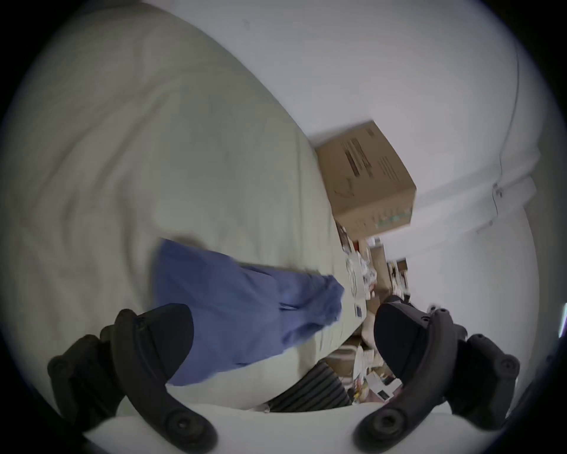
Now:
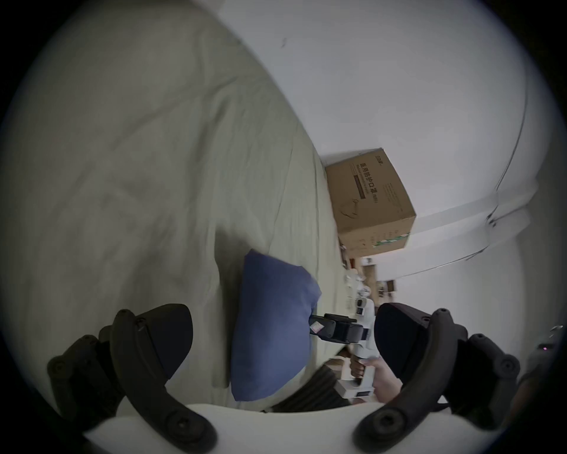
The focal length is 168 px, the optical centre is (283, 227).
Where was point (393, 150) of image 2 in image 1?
[385, 122]
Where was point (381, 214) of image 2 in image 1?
[378, 190]
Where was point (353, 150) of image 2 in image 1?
[342, 127]
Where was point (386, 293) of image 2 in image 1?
[398, 274]
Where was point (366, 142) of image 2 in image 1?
[355, 117]
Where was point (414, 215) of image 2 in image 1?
[413, 188]
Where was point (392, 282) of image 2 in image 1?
[404, 261]
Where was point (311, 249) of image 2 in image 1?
[291, 235]
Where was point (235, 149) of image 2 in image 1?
[177, 140]
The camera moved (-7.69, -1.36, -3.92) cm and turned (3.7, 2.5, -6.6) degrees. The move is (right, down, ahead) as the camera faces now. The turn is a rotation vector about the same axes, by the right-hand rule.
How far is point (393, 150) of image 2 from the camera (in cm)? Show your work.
Same point in image 1: (385, 122)
Lens distortion: too large to triangulate
Depth by eye ~ 104.3 cm
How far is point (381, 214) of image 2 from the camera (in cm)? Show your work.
Same point in image 1: (378, 190)
Lens distortion: too large to triangulate
Depth by eye ~ 86.9 cm
